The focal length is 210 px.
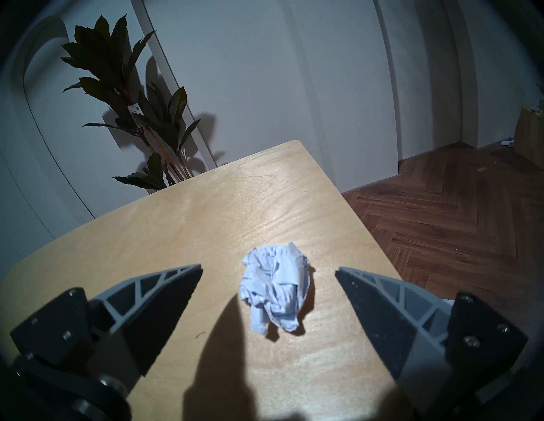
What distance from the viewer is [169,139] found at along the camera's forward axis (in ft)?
3.823

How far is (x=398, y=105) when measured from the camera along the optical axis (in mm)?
1385

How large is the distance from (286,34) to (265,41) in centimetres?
14.0

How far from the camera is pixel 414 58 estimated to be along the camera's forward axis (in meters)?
1.204

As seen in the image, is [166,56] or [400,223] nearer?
[400,223]

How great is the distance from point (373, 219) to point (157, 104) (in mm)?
1406

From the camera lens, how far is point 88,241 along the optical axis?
0.343 metres

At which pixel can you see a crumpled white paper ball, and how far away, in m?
(274, 286), 0.109 m

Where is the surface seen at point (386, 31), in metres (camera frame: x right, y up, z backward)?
(0.782, 1.198, -1.123)

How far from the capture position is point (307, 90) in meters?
1.309

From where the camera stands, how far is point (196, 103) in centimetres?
133.0

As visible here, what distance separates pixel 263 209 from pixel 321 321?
0.134 m

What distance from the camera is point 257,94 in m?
1.319

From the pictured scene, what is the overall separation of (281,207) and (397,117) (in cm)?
169.9

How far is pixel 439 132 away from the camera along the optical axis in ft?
4.869

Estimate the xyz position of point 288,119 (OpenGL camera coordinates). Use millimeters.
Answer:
(132, 633, -1413)

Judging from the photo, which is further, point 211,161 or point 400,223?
point 211,161

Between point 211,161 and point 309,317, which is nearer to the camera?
point 309,317
